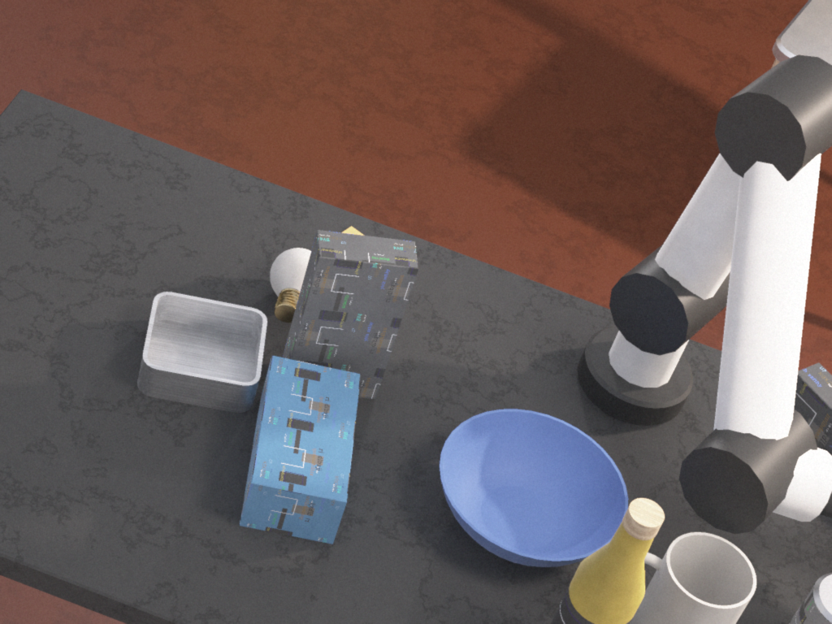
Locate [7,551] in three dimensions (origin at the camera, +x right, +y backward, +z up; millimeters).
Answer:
(-354, -1541, -208)

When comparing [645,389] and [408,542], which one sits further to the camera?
[645,389]

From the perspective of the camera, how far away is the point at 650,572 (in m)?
1.70

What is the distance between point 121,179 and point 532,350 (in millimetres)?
481

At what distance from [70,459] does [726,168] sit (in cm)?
66.2

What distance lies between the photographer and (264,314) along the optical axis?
69.71 inches

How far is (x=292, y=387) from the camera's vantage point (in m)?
1.68

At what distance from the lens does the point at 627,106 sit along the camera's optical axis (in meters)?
3.63

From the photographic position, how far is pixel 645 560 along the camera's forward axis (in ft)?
5.22

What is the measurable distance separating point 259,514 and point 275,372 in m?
0.15

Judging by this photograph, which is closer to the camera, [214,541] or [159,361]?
[214,541]

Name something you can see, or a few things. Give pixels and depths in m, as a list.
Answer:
- box (353, 305): 1.682 m
- mug (703, 578): 1.646 m

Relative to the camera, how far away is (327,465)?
1617mm

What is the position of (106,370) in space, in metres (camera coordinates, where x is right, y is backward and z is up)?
(-0.300, -1.720, -0.056)

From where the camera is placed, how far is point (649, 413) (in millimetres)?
1826

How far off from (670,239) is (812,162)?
7.32 inches

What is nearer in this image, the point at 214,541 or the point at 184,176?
the point at 214,541

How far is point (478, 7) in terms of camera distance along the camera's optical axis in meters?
3.76
